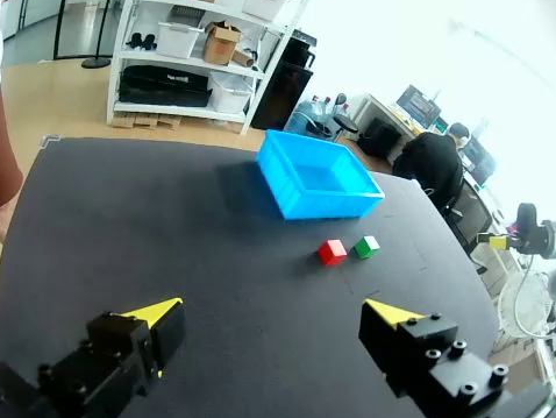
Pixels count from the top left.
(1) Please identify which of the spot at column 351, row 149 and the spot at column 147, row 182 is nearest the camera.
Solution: the spot at column 147, row 182
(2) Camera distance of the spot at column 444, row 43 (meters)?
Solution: 2.14 m
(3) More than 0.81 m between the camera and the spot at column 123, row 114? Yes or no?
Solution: yes
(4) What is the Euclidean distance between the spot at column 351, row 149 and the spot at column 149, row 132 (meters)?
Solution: 2.20 m
